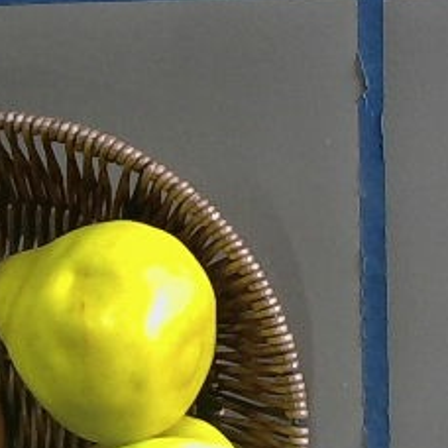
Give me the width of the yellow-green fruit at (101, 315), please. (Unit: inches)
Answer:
approximately 2.6 inches
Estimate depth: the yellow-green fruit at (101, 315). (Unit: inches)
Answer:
approximately 11.1 inches
